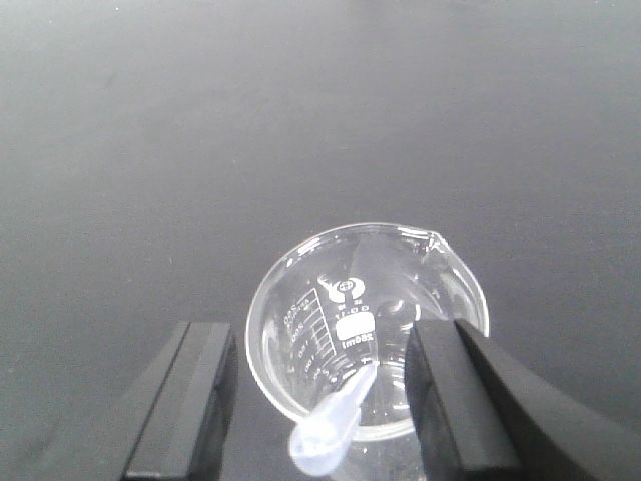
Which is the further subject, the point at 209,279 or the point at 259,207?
the point at 259,207

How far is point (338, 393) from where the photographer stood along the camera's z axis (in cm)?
11.7

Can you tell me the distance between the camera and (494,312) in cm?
25.3

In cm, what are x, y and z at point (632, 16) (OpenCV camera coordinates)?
(26.2, -17.4, 41.6)

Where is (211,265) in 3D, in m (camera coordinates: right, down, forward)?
(-0.066, 0.025, 0.302)

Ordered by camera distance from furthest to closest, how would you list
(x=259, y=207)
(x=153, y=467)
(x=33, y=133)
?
(x=33, y=133)
(x=259, y=207)
(x=153, y=467)

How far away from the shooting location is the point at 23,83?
1.647 feet

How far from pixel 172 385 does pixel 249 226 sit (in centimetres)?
23.4

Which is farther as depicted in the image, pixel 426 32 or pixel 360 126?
pixel 426 32

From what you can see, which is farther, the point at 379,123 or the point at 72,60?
the point at 72,60

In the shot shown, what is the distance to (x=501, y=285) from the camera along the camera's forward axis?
263 millimetres

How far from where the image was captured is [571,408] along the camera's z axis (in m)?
0.07

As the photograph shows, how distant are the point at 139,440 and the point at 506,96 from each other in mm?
361

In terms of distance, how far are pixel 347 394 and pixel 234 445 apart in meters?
0.14

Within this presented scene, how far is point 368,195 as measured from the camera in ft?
1.05

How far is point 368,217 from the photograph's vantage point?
0.31 meters

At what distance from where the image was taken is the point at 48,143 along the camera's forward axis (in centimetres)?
42.0

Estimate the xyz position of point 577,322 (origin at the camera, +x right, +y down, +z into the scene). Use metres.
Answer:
(0.126, 0.048, 0.244)

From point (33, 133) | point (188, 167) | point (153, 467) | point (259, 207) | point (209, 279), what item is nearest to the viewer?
point (153, 467)

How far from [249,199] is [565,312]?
20.0 cm

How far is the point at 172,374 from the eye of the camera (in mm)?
90

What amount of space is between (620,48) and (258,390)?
37.0 centimetres

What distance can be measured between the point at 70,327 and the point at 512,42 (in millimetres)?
392
